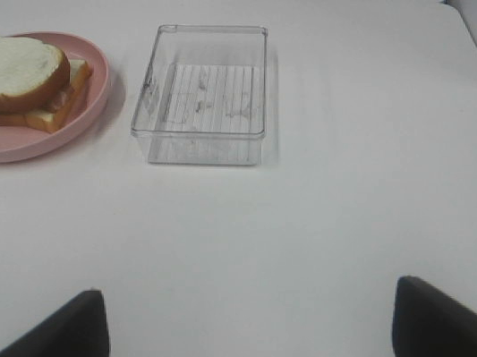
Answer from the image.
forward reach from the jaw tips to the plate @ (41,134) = 390 mm
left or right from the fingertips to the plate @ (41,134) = left
